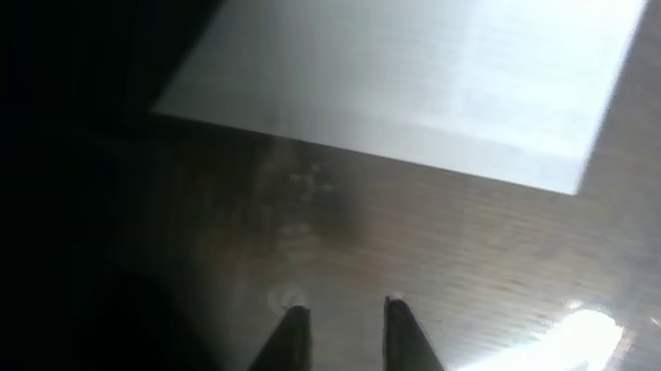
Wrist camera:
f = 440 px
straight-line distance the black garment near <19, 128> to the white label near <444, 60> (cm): 10
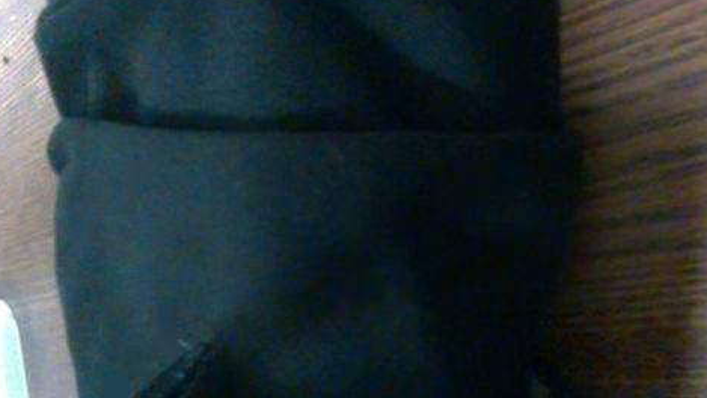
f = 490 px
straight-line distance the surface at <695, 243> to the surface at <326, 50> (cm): 7
